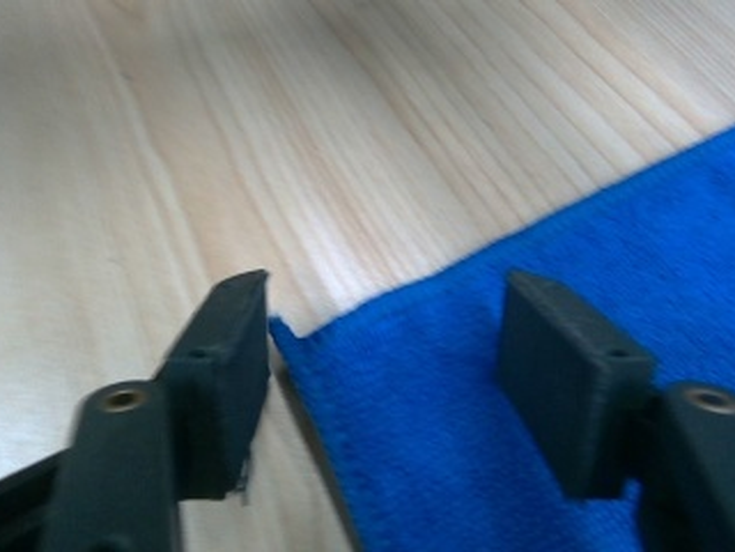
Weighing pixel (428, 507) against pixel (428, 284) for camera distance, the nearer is pixel (428, 507).
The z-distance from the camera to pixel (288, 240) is 13 centimetres.
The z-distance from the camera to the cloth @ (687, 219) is 13 centimetres.
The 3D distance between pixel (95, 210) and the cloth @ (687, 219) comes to 16 centimetres.
